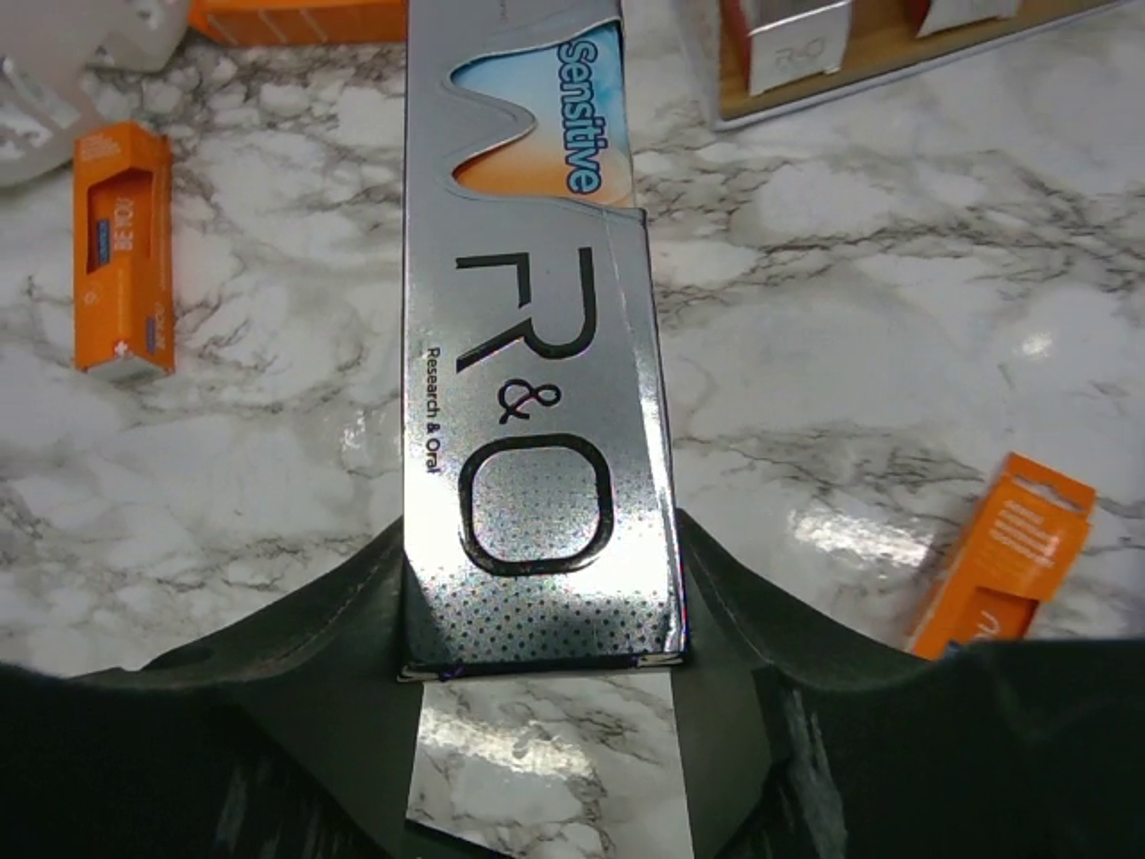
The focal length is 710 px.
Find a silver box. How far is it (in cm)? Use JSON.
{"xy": [542, 555], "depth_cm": 11.6}
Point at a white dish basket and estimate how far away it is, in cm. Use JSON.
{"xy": [49, 36], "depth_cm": 39.8}
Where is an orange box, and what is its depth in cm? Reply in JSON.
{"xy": [1020, 544], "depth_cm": 26.8}
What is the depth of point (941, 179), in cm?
34.2
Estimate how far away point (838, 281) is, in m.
0.340
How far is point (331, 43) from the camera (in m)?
0.444
